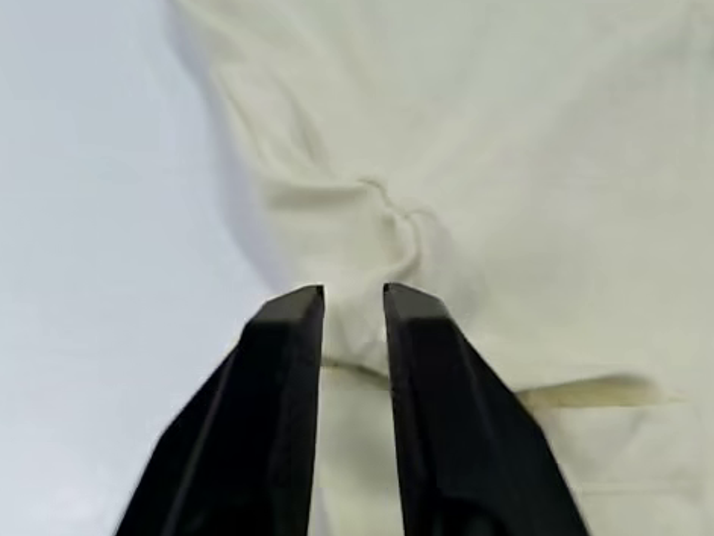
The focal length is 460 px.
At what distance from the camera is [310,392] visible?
0.244 ft

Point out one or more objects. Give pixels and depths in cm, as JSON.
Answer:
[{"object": "folded sleeve", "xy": [403, 230], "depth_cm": 14.3}]

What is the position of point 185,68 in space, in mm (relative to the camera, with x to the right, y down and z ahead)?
(-62, -72, 175)

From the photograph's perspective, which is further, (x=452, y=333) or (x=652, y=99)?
(x=652, y=99)

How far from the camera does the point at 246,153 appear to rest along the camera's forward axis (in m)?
0.16

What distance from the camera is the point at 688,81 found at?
0.663 feet

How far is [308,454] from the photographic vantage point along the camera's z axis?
0.236ft

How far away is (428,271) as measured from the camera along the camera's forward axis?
0.14m

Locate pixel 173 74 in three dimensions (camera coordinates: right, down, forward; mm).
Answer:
(-65, -69, 174)

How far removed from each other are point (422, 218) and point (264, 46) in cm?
9.4

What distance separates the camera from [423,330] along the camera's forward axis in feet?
0.23

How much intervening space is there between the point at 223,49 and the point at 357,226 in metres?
0.09

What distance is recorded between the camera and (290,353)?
6.9 cm

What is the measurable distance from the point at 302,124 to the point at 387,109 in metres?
0.03

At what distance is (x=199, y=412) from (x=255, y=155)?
10.7 cm

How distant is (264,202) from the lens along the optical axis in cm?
15.0
